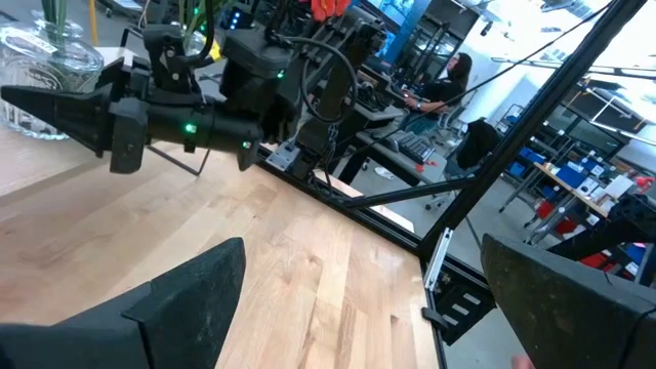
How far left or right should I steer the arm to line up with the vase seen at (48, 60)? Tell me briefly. From here, 0.231m left.
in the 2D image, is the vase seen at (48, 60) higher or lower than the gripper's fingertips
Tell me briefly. In the 2D image, the vase seen at (48, 60) appears higher than the gripper's fingertips.
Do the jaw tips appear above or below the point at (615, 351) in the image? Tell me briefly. In the image, the jaw tips are above the point at (615, 351).
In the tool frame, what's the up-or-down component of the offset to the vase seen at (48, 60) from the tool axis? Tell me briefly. About 0.061m up.
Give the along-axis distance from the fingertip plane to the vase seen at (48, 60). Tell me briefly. About 0.178m, forward only.
